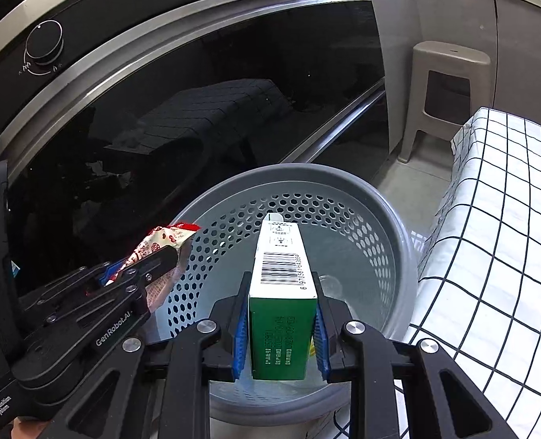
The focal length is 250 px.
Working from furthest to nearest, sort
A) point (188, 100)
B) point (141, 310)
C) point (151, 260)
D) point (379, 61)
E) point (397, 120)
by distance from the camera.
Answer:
point (397, 120)
point (379, 61)
point (188, 100)
point (151, 260)
point (141, 310)

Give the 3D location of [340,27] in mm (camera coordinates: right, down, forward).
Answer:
(138, -396, 372)

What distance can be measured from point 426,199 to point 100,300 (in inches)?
35.48

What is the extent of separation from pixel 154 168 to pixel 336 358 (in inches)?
11.24

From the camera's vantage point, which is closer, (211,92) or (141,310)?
(141,310)

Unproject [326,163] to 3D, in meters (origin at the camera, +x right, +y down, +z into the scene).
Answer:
(0.123, -0.125, 0.521)

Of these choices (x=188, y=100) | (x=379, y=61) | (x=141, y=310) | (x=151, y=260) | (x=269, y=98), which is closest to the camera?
(x=141, y=310)

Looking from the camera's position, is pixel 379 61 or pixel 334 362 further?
pixel 379 61

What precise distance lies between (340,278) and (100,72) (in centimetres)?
40.7

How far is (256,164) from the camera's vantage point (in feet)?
1.268

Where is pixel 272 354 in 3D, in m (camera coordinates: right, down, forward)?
(0.001, 0.058, 0.094)

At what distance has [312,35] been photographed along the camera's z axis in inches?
13.33

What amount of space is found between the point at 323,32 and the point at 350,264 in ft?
1.352

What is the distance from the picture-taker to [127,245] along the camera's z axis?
290 mm

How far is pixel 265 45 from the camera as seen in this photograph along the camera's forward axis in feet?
0.963

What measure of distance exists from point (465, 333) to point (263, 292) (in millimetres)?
163

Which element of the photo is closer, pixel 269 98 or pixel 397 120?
pixel 269 98

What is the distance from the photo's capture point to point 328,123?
46.7 centimetres

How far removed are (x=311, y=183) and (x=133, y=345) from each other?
0.245 m

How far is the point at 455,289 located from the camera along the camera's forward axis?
0.492ft

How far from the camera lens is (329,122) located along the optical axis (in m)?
0.467

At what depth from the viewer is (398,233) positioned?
0.177m

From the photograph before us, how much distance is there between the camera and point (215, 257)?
1.075 feet
